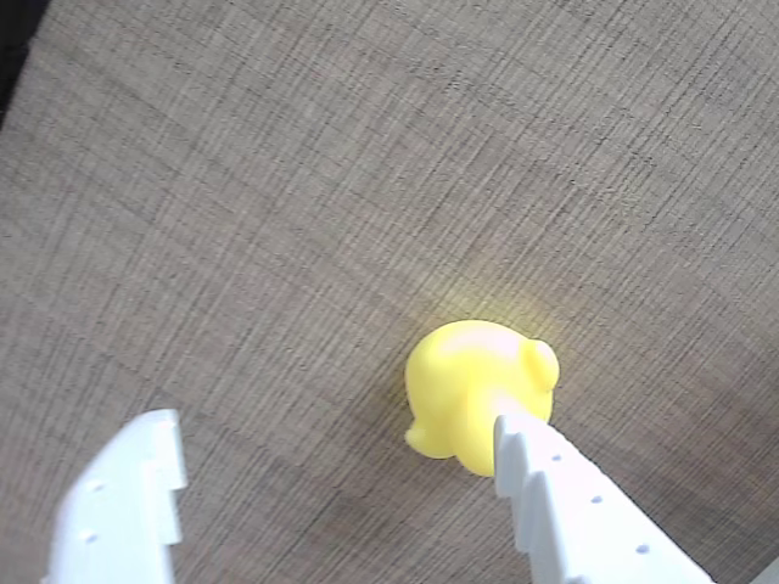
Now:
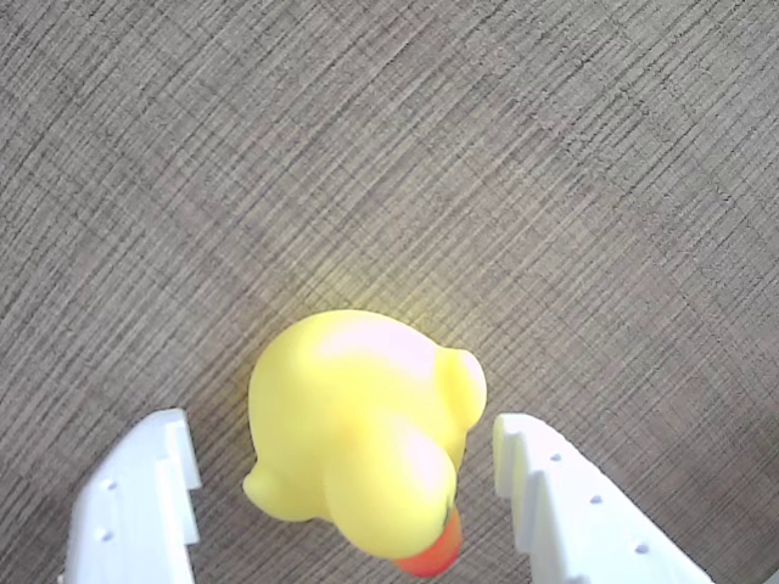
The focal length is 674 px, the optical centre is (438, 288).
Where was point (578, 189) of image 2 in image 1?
[613, 224]
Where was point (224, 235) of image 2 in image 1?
[382, 281]
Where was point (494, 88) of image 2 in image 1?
[542, 168]
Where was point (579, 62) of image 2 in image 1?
[599, 141]
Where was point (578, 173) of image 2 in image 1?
[611, 213]
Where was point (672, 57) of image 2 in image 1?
[668, 123]
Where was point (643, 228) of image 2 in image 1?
[667, 243]
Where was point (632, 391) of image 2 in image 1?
[680, 356]
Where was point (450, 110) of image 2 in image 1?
[515, 187]
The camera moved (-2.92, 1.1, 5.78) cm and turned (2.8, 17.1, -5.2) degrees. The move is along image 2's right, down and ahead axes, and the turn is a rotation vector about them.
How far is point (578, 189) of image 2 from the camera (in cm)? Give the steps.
Same point in image 1: (613, 224)
Lens distortion: small
Without the rotation = (613, 224) rotated by (-2.8, -17.1, 5.2) degrees = (411, 265)
Shift in x = 411 - 578 = -167 px
Pixels from centre = 411 - 438 = -27 px
Depth = (focal length · move right - pixels from centre · move ahead) / shift = (674 · (-2.92) - (-27) · 5.78) / (-167) = (-1968.08 - (-156.06)) / (-167) = -1812.02 / (-167) = 10.9 cm
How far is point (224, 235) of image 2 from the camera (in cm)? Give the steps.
Same point in image 1: (382, 281)
Lens distortion: too large to triangulate
Depth ≈ 9.8 cm
